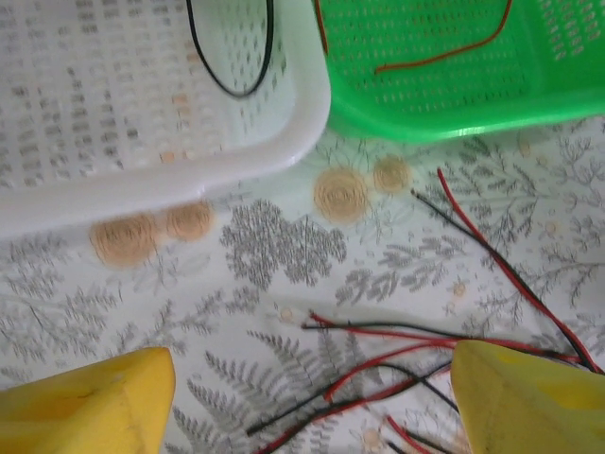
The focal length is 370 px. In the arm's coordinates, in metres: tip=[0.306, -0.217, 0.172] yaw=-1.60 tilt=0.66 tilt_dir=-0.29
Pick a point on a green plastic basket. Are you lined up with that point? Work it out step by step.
Green plastic basket: pixel (539, 75)
Going straight down, the gripper lands at: (265, 323)
Offset right in the image: about 0.222 m
Offset up in the image: about 0.193 m
Image right, in the arm's axes = (cos(yaw), sin(yaw)) = (cos(-1.60), sin(-1.60)) = (-0.029, -1.000)
Image up, in the arm's axes = (-sin(yaw), cos(yaw)) = (1.000, -0.029)
Move = offset right * image right + offset up * image up = 0.222 * (-0.029, -1.000) + 0.193 * (1.000, -0.029) = (0.187, -0.228) m
New position = tip + move = (0.306, -0.217) + (0.187, -0.228) = (0.493, -0.445) m
Distance to move = sqrt(0.187^2 + (-0.228)^2) = 0.295 m
Lined up (within 0.02 m)? 0.295 >= 0.02, so no
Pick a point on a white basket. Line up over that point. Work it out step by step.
White basket: pixel (110, 96)
Going straight down, the gripper lands at: (265, 323)
Offset right in the image: about -0.105 m
Offset up in the image: about 0.149 m
Image right, in the arm's axes = (cos(yaw), sin(yaw)) = (cos(-1.60), sin(-1.60)) = (-0.029, -1.000)
Image up, in the arm's axes = (-sin(yaw), cos(yaw)) = (1.000, -0.029)
Move = offset right * image right + offset up * image up = -0.105 * (-0.029, -1.000) + 0.149 * (1.000, -0.029) = (0.152, 0.101) m
New position = tip + move = (0.306, -0.217) + (0.152, 0.101) = (0.458, -0.116) m
Distance to move = sqrt(0.152^2 + 0.101^2) = 0.182 m
Lined up to begin with (within 0.02 m)? 0.182 >= 0.02, so no
